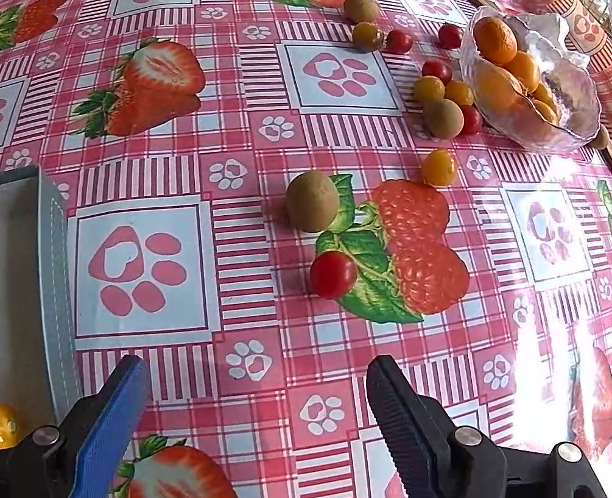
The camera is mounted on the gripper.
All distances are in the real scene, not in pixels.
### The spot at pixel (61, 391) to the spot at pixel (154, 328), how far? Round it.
roughly 5 centimeters

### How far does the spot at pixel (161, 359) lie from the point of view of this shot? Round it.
roughly 15 centimeters

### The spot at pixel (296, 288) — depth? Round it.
roughly 17 centimeters

